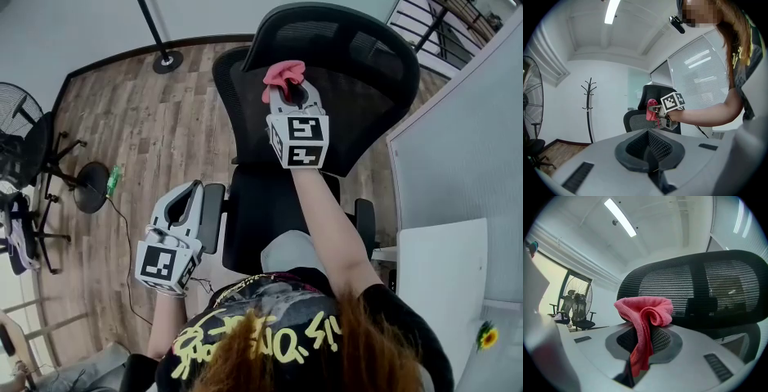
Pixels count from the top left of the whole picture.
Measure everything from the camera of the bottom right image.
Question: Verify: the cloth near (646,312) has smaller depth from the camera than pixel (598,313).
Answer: Yes

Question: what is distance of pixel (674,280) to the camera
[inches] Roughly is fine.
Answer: 4 inches

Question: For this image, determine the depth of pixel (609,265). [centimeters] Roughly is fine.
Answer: 204 centimeters

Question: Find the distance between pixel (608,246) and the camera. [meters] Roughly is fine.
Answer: 1.82 meters

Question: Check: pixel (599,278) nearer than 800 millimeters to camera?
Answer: No

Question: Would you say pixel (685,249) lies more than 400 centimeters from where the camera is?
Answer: No

